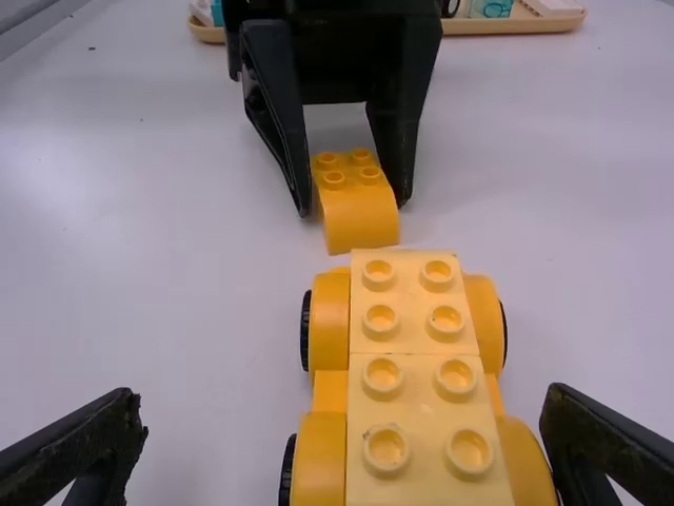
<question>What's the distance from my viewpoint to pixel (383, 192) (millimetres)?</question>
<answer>179</answer>
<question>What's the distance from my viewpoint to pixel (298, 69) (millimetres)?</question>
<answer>211</answer>
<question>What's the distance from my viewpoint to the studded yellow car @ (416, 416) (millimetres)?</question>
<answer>88</answer>
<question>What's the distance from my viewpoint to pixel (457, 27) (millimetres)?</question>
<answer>369</answer>
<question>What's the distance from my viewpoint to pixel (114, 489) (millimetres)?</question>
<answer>85</answer>
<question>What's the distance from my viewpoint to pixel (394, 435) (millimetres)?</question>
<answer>84</answer>
